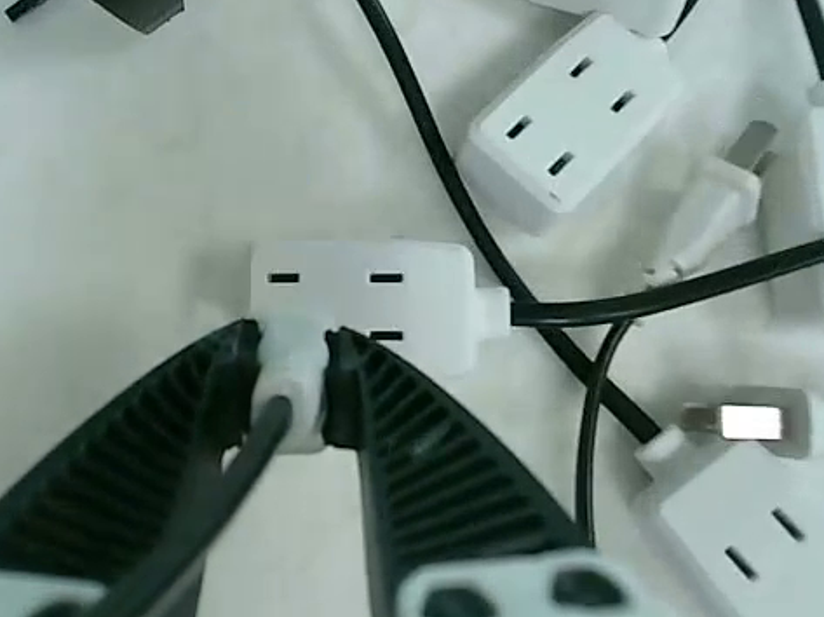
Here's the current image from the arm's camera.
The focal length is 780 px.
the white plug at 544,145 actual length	5.2 centimetres
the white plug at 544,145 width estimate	2.8 centimetres
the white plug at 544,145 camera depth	17.2 centimetres
